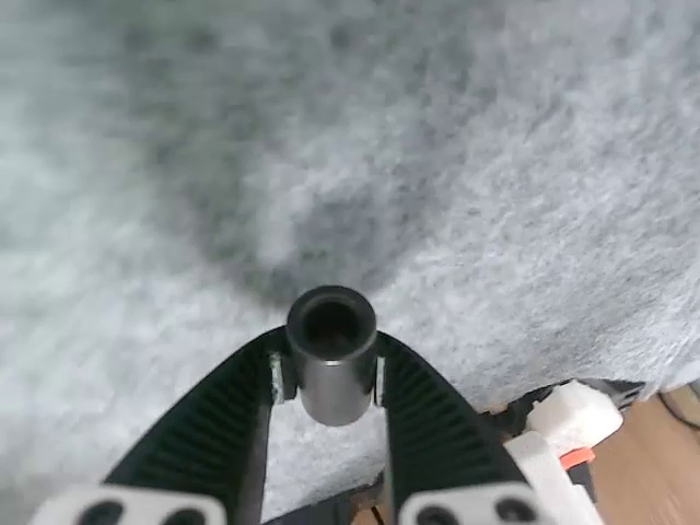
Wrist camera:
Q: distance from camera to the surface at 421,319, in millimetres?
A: 148mm
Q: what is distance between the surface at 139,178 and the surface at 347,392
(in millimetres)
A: 64mm
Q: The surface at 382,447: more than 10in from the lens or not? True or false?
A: false
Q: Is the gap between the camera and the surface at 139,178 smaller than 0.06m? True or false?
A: false
